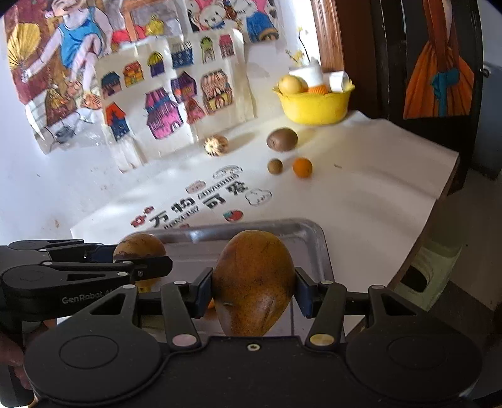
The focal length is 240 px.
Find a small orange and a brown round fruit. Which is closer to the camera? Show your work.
Small orange: at (302, 166), depth: about 38.1 cm
Brown round fruit: at (283, 139), depth: about 44.8 cm
Comparison: 38.1 < 44.8
Answer: small orange
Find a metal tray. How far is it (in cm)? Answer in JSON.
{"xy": [194, 249], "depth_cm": 31.2}
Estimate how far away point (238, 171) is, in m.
0.448
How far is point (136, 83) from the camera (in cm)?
37.9
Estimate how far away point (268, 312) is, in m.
0.109
